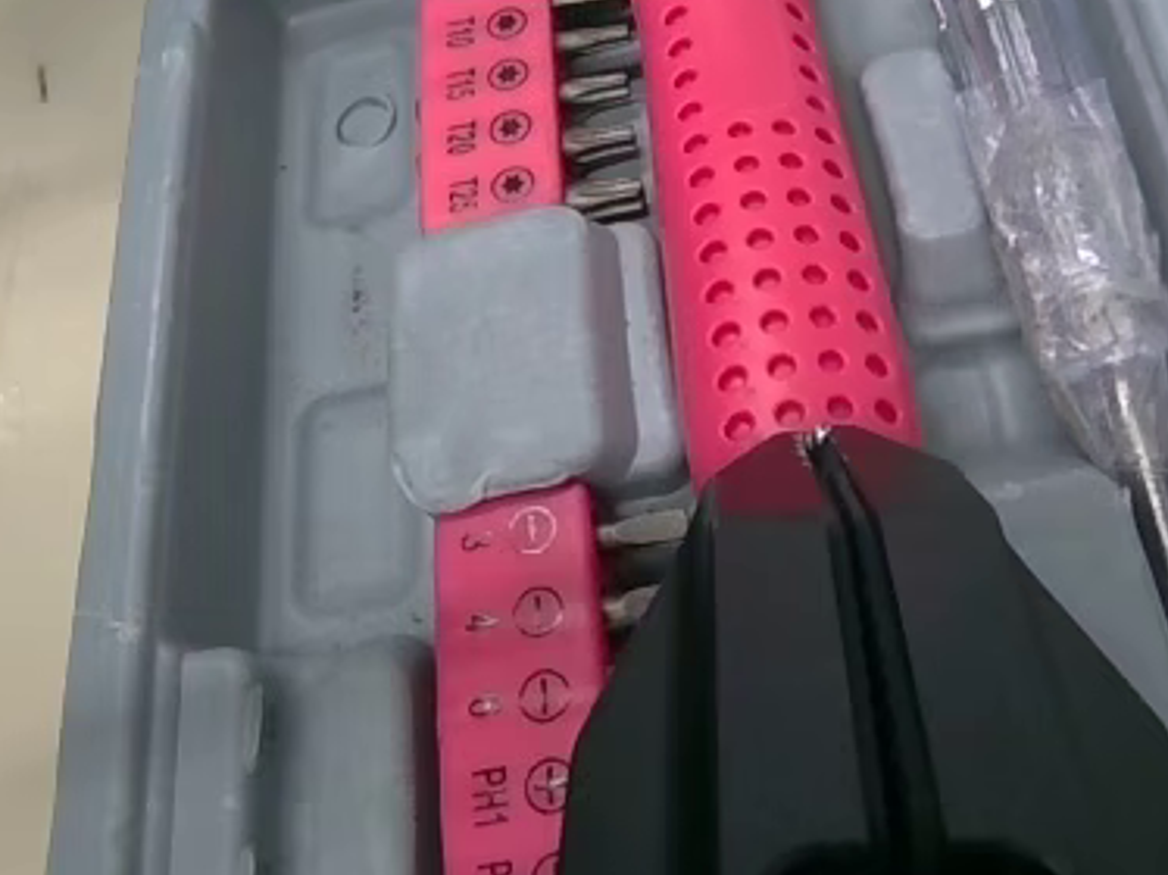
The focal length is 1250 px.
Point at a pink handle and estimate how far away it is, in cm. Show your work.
Pixel: (769, 198)
Edges: (651, 170), (840, 129)
Apparent span = sqrt((840 - 651)**2 + (170 - 129)**2) = 193 px
Physical span ~ 2.0 cm
Depth = focal length * physical span / apparent span = 1250 * 2.0 / 193 = 13.0 cm
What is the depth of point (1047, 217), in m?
0.124
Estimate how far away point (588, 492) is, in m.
0.120
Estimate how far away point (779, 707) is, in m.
0.065
